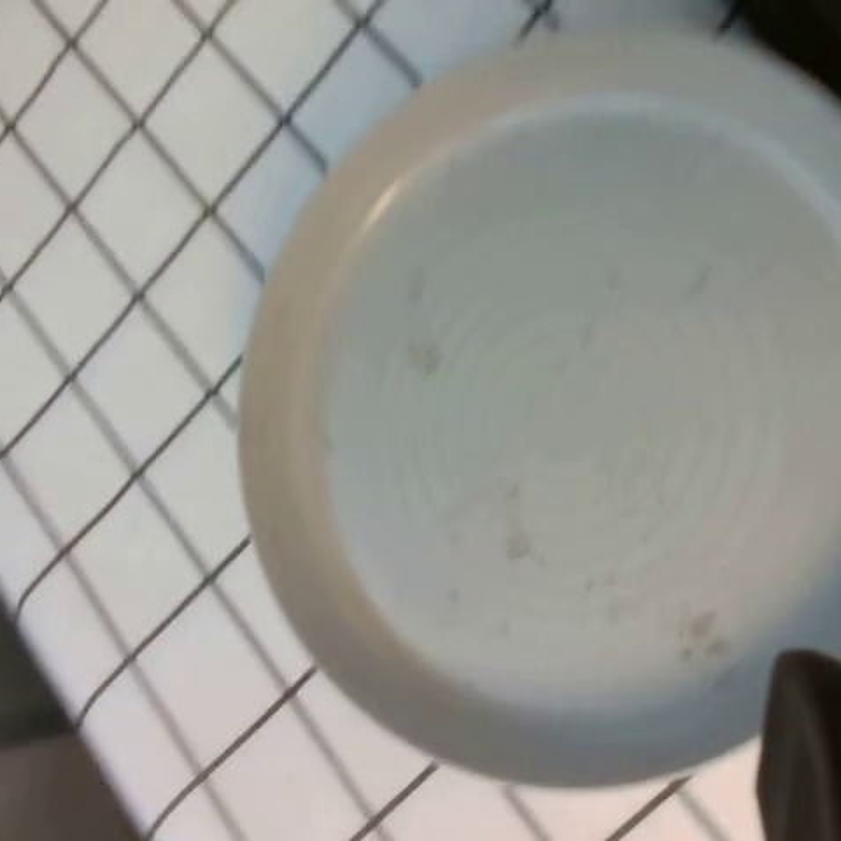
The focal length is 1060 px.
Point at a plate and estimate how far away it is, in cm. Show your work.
Position in the image: (598, 384)
Edge pixels: (561, 35), (629, 782)
Span in the image = √((629 − 561)² + (782 − 35)²) = 750 px
True span ≈ 21.9 cm
Distance from the camera = focal length × true span ÷ span in the image = 1060 × 21.9 ÷ 750 = 31.0 cm
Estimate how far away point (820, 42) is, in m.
0.293
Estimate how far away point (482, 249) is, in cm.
34.2
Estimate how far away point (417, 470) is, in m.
0.348
